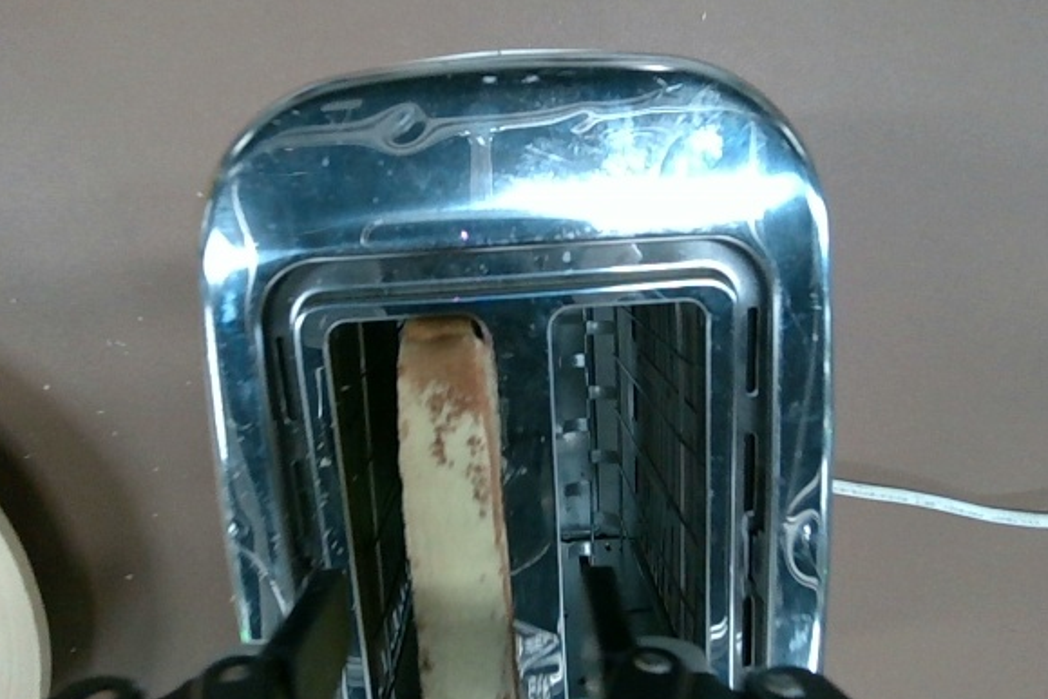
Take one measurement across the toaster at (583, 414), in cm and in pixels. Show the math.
Real size ≈ 14.5 cm
Endpoints: (212, 414), (829, 414)
Size in pixels = 829 − 212 = 617 px
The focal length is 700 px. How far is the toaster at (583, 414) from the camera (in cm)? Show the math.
Depth = focal length × real size ÷ size in pixels = 700 × 14.5 ÷ 617 = 16.5 cm
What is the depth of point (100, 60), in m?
0.32
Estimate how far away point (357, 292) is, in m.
0.16
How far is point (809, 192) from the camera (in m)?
0.15
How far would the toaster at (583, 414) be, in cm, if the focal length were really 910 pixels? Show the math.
Depth = focal length × real size ÷ size in pixels = 910 × 14.5 ÷ 617 = 21.4 cm
